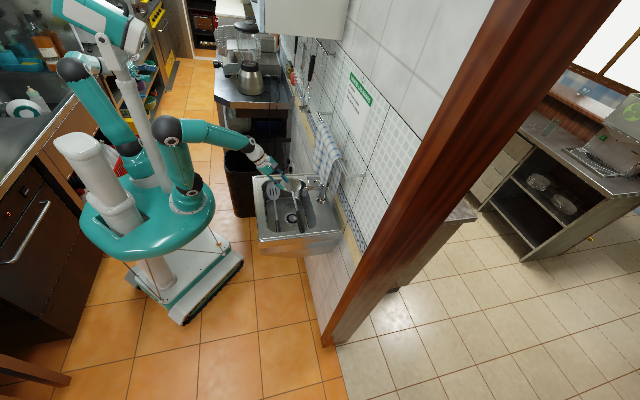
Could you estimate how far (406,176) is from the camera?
62.7 cm

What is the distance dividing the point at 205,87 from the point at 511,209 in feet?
13.656

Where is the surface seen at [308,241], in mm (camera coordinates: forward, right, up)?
(1093, -50, -179)

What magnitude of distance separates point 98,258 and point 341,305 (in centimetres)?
168.3

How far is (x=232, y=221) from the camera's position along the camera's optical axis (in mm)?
2164

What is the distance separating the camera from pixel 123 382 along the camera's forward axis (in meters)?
1.351

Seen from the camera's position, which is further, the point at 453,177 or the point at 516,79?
the point at 453,177

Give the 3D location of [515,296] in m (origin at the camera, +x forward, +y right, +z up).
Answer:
(2.077, 1.603, -0.791)

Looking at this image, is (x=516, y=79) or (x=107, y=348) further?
(x=107, y=348)

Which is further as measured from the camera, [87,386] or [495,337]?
[495,337]

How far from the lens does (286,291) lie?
5.970 feet

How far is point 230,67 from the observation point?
1948 mm

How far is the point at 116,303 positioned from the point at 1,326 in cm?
47.3

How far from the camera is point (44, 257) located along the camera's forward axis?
1.261 metres

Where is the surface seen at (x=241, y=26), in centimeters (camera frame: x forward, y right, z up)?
(156.7, -48.6, 107.3)

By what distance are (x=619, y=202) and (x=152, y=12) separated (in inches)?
195.07

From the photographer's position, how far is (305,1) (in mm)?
843

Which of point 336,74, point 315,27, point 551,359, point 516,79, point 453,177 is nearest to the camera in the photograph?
point 516,79

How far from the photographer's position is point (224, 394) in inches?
54.30

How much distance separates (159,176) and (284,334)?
3.906 ft

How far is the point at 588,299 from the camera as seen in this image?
2165mm

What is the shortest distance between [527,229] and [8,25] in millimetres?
4119

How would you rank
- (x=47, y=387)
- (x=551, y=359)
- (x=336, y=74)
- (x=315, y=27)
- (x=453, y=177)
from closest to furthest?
(x=453, y=177) → (x=315, y=27) → (x=336, y=74) → (x=47, y=387) → (x=551, y=359)
